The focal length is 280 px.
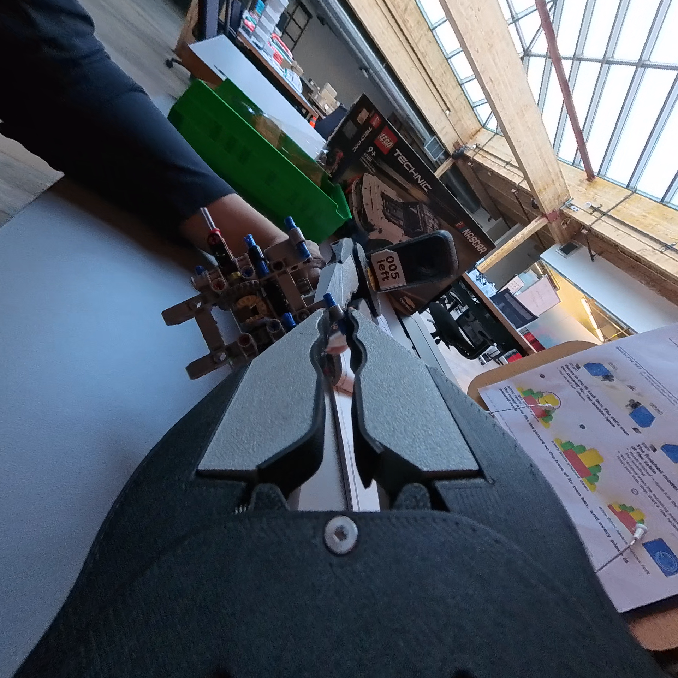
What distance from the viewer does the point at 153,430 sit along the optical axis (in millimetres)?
179

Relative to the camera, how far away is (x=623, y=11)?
4.070 m

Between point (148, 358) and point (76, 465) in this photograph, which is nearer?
point (76, 465)

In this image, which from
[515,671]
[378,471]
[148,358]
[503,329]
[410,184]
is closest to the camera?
[515,671]

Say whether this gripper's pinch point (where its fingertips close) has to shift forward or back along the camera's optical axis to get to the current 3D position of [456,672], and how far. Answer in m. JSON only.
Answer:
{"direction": "back", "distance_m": 0.116}

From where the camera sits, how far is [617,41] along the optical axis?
4344mm

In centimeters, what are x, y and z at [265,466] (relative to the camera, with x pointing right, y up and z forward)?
(-1.7, -2.9, 6.4)

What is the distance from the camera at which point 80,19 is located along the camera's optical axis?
0.742 ft

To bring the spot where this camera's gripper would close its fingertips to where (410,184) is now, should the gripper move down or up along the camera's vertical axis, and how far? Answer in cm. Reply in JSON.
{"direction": "up", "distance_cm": 35.0}

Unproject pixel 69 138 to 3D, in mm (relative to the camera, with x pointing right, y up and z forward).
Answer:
(-228, 169, 240)

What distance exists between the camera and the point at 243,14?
131.86 inches

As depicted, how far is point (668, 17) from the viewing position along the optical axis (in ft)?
12.239

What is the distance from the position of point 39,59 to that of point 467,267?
29.21 inches

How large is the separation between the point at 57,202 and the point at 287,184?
31.1cm

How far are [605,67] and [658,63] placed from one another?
80.6 centimetres

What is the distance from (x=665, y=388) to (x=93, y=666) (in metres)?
0.632

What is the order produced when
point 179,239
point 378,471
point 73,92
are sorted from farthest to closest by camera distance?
point 179,239, point 73,92, point 378,471

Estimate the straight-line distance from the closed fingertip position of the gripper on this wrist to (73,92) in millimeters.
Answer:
292

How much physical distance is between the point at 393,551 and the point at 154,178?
13.38 inches

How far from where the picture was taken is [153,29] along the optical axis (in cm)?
321.1

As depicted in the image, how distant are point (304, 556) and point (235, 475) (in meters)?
0.024

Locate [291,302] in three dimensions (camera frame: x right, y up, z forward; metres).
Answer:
(-0.026, 0.020, 0.157)

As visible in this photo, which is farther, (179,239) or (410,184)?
(410,184)

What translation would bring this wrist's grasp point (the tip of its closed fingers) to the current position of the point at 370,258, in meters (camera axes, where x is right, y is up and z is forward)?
(0.034, 0.071, 0.148)

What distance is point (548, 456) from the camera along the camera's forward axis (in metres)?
0.404

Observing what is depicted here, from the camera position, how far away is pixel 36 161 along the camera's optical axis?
3.468ft
